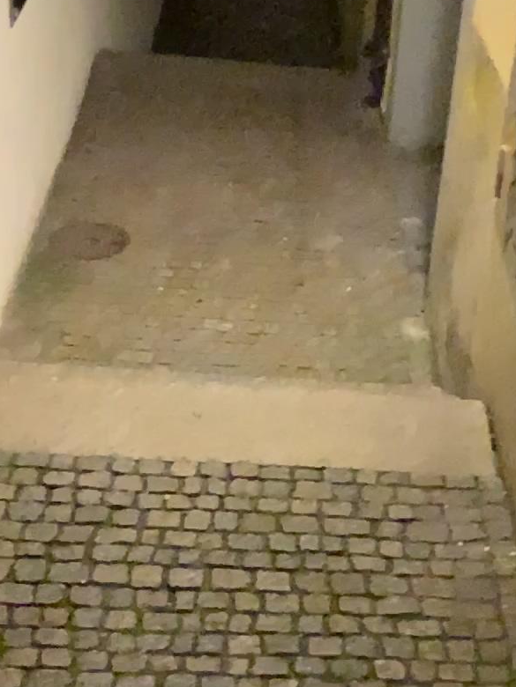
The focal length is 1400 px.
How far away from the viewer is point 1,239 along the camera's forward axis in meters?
4.73

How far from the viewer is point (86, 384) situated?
3.38 m

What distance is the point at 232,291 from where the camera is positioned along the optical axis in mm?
4928

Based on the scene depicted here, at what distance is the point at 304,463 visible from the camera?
123 inches

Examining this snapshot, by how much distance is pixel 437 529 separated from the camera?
2.89 meters

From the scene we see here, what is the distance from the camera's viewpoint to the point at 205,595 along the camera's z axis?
2676 millimetres
